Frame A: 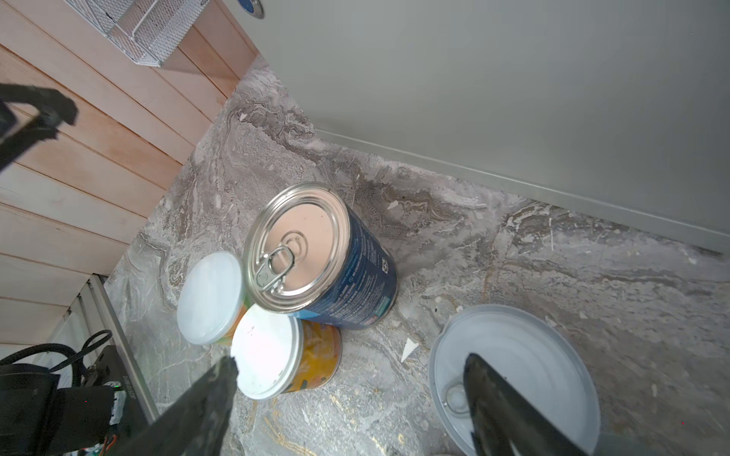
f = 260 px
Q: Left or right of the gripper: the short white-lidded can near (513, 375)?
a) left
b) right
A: b
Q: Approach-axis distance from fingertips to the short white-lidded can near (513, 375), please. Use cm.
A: 2.3 centimetres
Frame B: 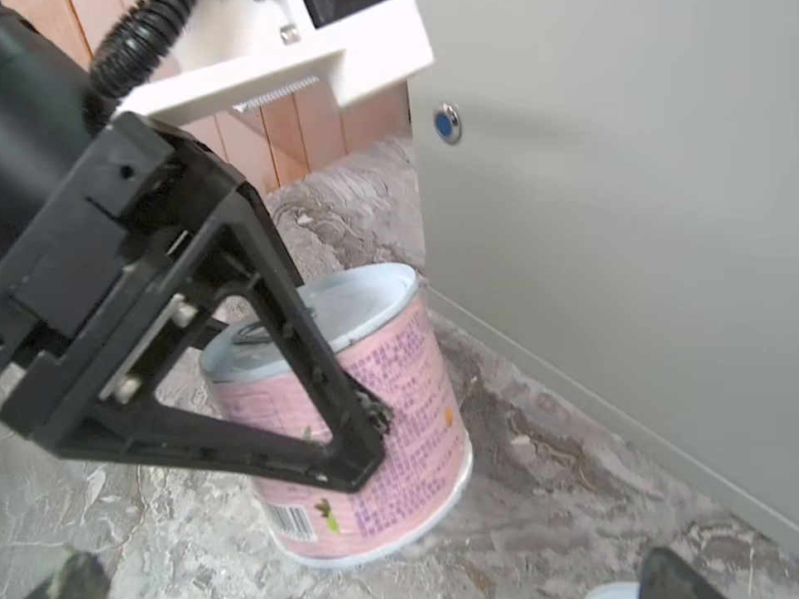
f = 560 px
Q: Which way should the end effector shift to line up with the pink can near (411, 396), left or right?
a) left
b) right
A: b
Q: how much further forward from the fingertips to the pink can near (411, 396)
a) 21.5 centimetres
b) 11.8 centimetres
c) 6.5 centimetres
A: c
